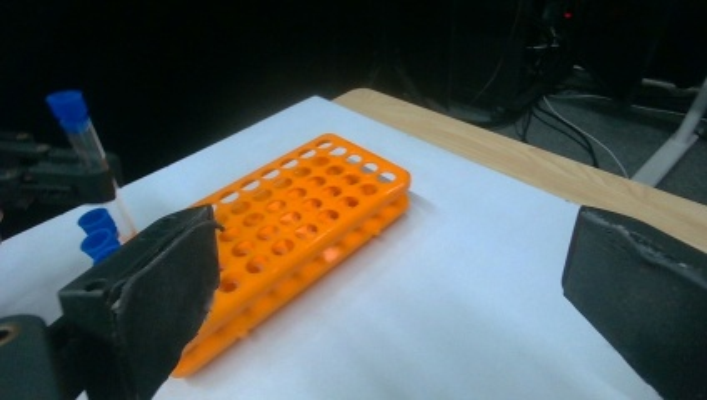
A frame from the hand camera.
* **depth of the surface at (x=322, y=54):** 139.2 centimeters
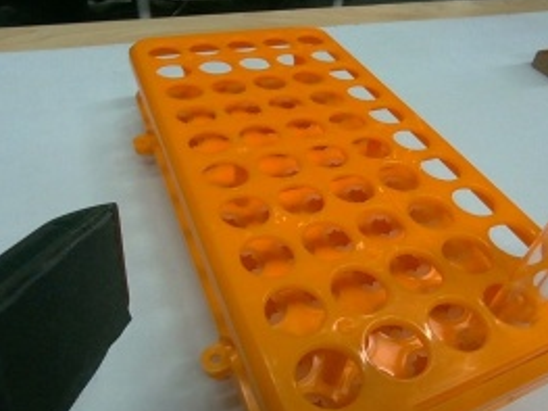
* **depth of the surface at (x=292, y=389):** 11.9 centimeters
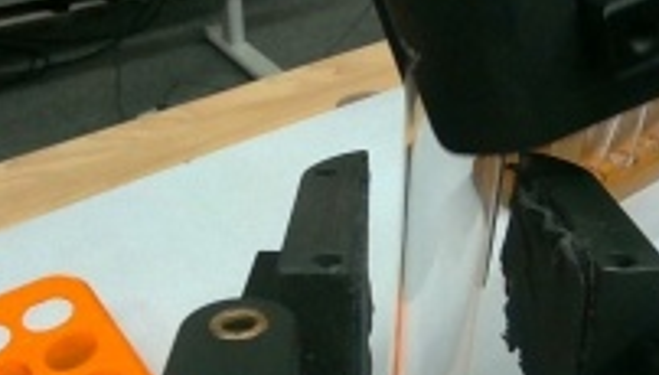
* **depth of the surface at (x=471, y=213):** 8.6 centimeters
